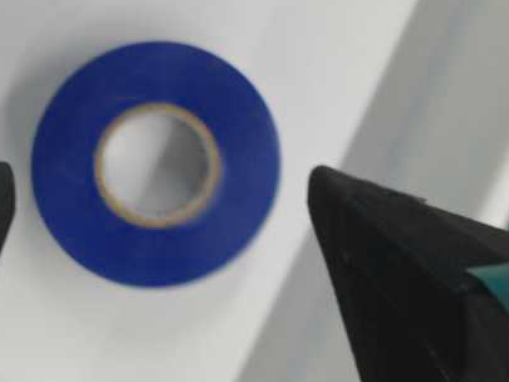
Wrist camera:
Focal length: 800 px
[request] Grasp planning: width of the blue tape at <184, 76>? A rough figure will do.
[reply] About 73 mm
